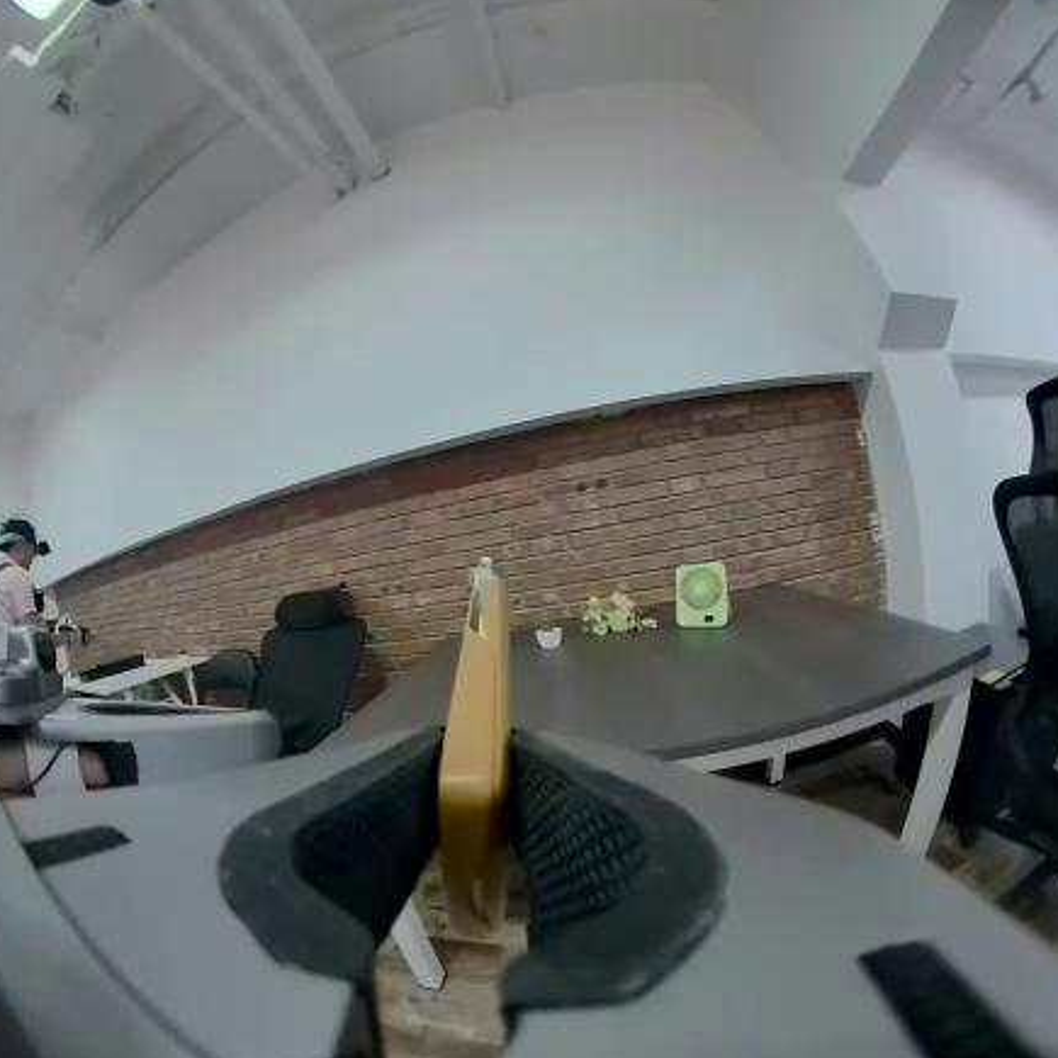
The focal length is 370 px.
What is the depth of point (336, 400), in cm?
124.8
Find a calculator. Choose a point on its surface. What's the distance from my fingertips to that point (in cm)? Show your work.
Where the fingertips would meet: at (463, 727), depth ≈ 10.7 cm
Calculator: at (473, 721), depth ≈ 10.1 cm
Forward = object depth - fingertip depth = 10.1 - 10.7 = -0.6 cm
Right of the fingertips ≈ 0.3 cm
Down from the fingertips ≈ -0.4 cm
Distance = sqrt(forward^2 + right^2 + down^2) = sqrt((-0.6)^2 + 0.3^2 + (-0.4)^2) = 0.8 cm
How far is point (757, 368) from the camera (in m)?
0.938
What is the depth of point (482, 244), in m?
1.100
